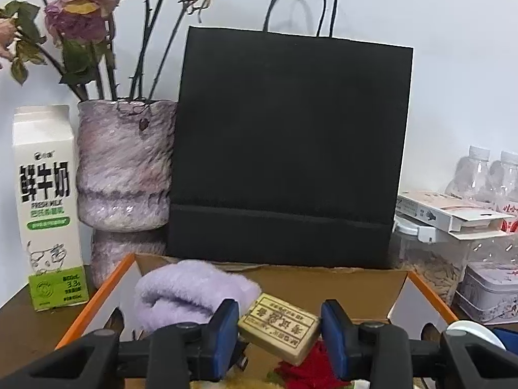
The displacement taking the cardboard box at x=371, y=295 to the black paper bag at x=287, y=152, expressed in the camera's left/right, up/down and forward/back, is 10 centimetres left, 16 centimetres up and 3 centimetres back.
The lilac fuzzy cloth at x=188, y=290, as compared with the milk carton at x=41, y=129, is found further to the right in the image.
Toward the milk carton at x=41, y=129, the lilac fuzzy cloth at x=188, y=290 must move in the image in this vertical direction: up.
